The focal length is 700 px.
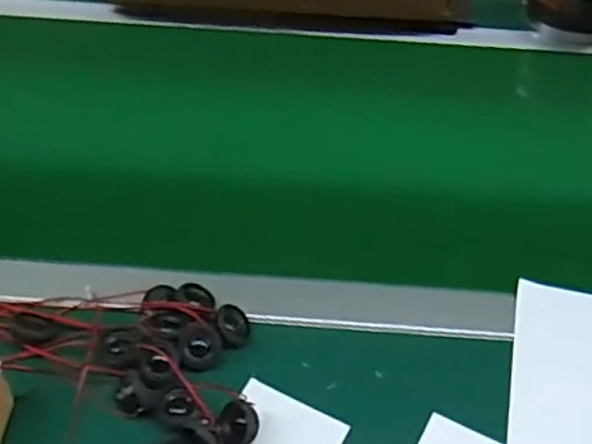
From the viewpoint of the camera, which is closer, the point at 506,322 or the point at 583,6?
the point at 506,322

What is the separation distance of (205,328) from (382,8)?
51.1cm

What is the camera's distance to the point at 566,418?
1.612 feet

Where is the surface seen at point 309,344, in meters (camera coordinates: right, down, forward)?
(0.011, 0.095, 0.547)

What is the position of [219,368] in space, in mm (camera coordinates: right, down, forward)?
(-56, 108, 527)

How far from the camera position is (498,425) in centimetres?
49.5

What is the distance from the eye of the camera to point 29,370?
0.53 metres

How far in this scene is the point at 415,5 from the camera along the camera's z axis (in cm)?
86.6

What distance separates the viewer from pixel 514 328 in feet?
1.81

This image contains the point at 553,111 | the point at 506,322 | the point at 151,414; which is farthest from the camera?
the point at 553,111

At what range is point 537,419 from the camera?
0.49 metres

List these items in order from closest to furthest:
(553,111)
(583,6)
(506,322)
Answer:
(506,322), (583,6), (553,111)

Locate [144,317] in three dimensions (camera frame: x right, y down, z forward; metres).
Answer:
(-0.119, 0.074, 0.561)

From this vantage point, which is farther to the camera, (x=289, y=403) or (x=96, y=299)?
(x=96, y=299)

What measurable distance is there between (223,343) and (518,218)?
1076mm

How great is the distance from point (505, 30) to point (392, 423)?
594 mm

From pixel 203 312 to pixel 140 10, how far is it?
56.4 centimetres

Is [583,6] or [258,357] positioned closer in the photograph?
[258,357]

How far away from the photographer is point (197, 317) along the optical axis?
0.54 meters

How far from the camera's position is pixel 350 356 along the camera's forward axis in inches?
21.27

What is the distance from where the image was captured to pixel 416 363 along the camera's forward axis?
0.53m

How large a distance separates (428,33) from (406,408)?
56.5 centimetres

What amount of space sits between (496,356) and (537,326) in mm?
40
